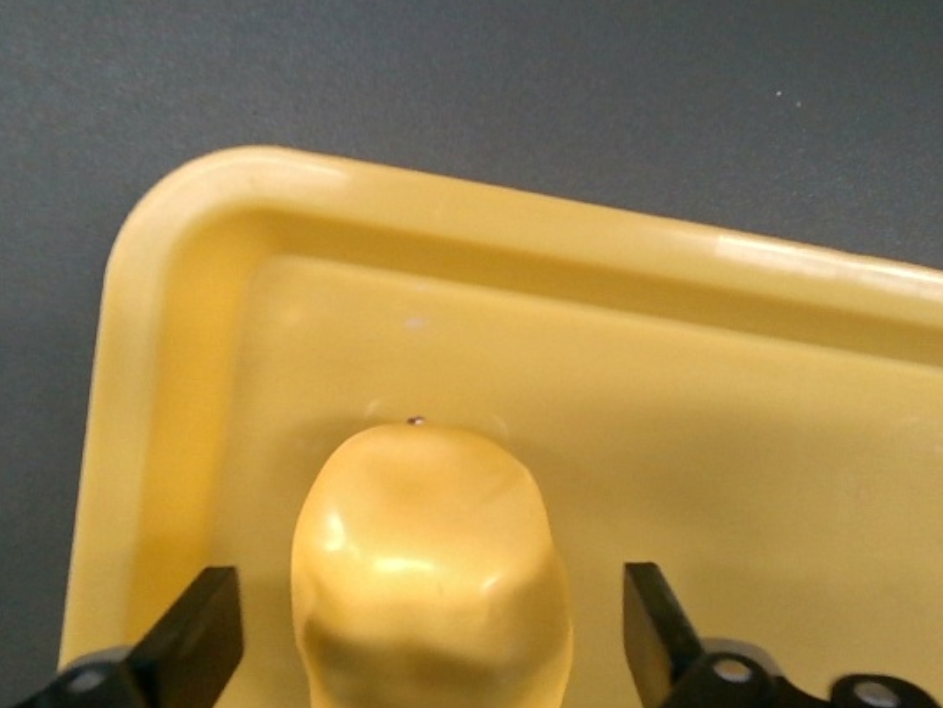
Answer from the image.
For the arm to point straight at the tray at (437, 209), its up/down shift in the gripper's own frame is 3.8 inches up.
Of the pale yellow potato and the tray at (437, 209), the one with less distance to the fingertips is the pale yellow potato.
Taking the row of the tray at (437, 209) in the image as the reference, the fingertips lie below it.
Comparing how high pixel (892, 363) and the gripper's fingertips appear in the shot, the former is higher.
